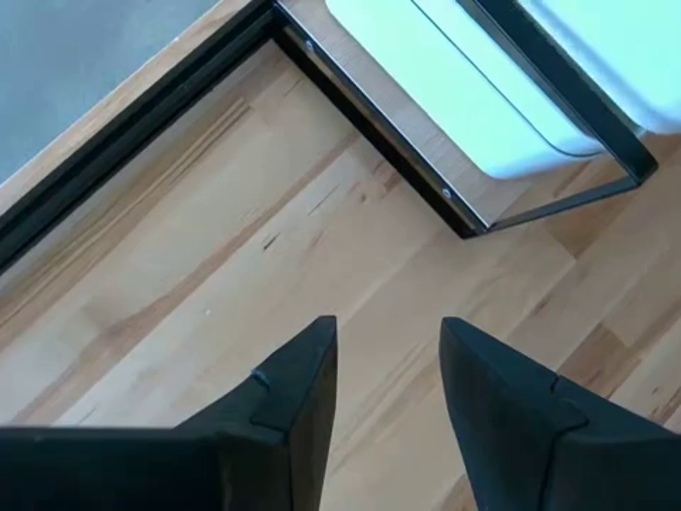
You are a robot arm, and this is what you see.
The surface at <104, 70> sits 1.162 m from the camera.
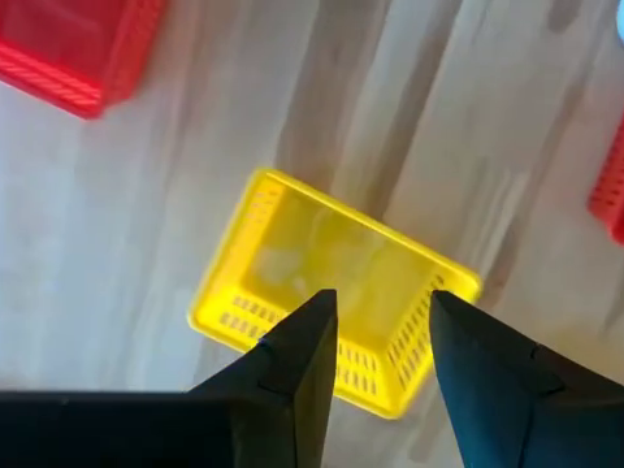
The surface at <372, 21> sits 0.274 m from the camera.
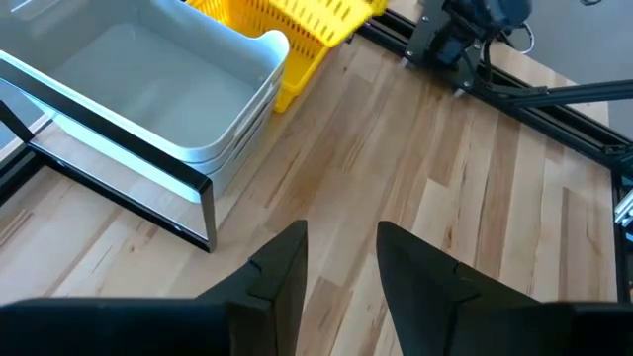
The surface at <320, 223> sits 0.389 m from the camera.
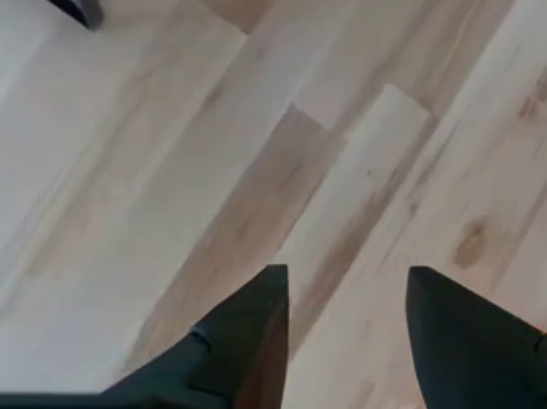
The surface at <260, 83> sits 0.325 m from the camera.
